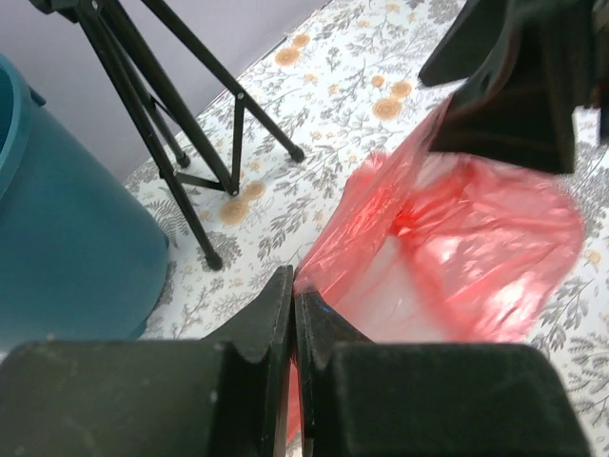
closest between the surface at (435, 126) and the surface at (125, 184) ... surface at (435, 126)
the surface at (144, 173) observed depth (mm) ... 571
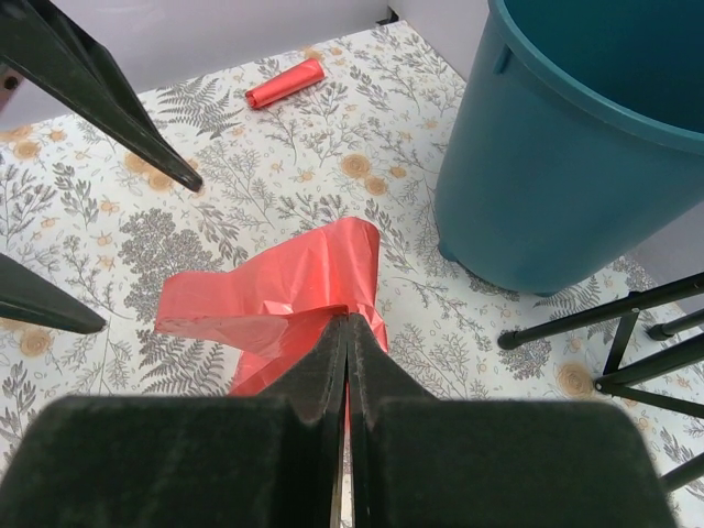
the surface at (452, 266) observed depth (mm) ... 504
